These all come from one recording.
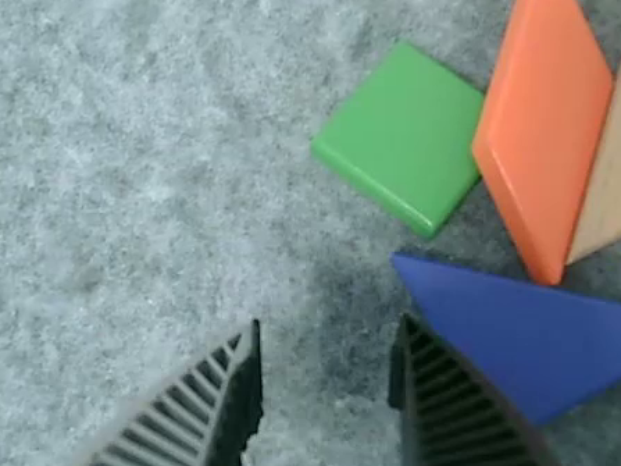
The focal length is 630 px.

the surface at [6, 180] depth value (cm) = 17
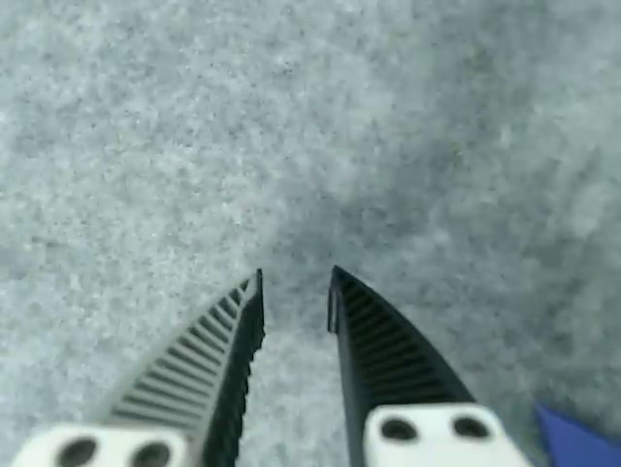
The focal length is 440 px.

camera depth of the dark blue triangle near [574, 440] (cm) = 11
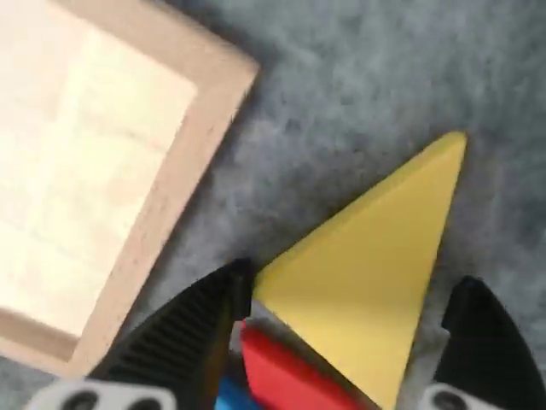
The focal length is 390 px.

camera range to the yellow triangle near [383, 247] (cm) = 10
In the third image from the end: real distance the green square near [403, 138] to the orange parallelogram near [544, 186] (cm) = 3
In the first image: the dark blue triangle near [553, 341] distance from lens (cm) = 12
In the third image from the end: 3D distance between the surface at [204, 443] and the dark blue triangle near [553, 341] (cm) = 7
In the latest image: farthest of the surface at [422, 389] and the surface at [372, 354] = surface at [422, 389]
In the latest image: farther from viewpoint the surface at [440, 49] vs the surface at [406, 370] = surface at [406, 370]
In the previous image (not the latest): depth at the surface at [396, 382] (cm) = 8
